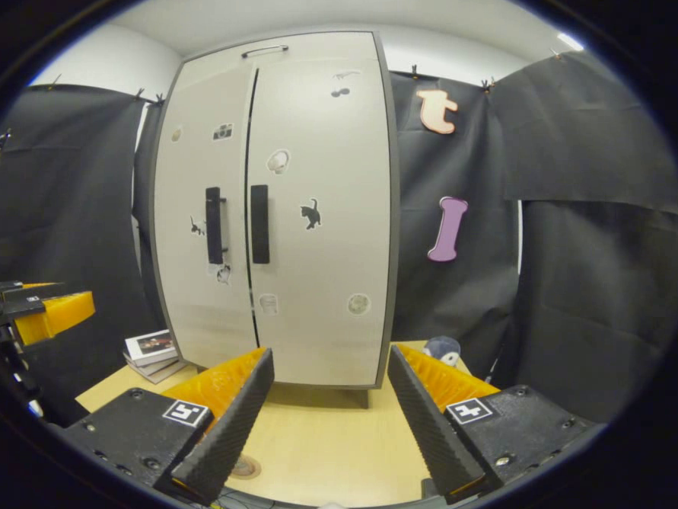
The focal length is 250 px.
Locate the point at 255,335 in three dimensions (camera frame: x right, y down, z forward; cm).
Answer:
(-16.4, 18.3, 43.8)

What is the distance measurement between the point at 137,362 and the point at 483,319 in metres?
1.336

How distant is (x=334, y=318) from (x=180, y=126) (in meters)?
0.562

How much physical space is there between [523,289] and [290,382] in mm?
976

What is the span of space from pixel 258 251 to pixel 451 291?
855mm

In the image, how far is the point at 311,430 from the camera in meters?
0.434

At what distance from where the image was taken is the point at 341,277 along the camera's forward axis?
41.4 cm

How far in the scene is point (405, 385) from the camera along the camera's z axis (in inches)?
4.21

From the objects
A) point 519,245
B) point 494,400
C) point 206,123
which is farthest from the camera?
point 519,245

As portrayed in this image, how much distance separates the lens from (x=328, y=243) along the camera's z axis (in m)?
0.399

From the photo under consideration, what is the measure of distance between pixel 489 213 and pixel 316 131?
859 millimetres

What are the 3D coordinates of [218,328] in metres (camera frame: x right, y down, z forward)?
(-0.252, 0.177, 0.447)

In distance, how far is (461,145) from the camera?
860mm

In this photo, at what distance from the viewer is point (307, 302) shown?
41.7 cm

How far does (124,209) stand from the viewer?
0.755 m

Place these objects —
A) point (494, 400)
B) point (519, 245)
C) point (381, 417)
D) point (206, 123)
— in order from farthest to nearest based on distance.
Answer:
1. point (519, 245)
2. point (381, 417)
3. point (206, 123)
4. point (494, 400)

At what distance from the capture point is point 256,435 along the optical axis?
0.402m

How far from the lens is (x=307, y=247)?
0.396 metres

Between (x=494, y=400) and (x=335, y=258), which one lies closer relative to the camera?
(x=494, y=400)

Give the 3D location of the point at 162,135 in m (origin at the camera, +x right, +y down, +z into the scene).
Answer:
(-0.398, -0.312, 0.381)

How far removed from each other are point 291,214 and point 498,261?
94.0 centimetres

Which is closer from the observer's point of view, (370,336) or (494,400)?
(494,400)

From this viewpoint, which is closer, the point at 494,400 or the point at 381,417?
the point at 494,400
